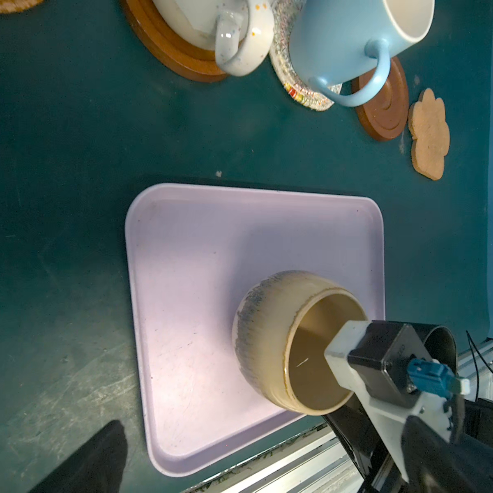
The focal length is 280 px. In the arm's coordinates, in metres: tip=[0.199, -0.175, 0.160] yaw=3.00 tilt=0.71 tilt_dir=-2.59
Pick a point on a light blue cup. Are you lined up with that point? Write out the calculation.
Light blue cup: pixel (348, 36)
Spot straight below the gripper: (155, 337)
Gap right in the picture ≈ 0.134 m
Gap up in the picture ≈ 0.222 m
Picture right, in the arm's axes = (cos(yaw), sin(yaw)) = (cos(3.00), sin(3.00)) = (-0.990, 0.141)
Picture up, in the arm's axes = (-sin(yaw), cos(yaw)) = (-0.141, -0.990)
Move = gap right · picture right + gap up · picture up = 0.134 · (-0.990, 0.141) + 0.222 · (-0.141, -0.990) = (-0.164, -0.201) m
New position = tip + move = (0.199, -0.175) + (-0.164, -0.201) = (0.035, -0.376) m
Length of the move = √((-0.164)² + (-0.201)²) = 0.259 m
Lined up (within 0.02 m)? 0.259 ≥ 0.02, so no
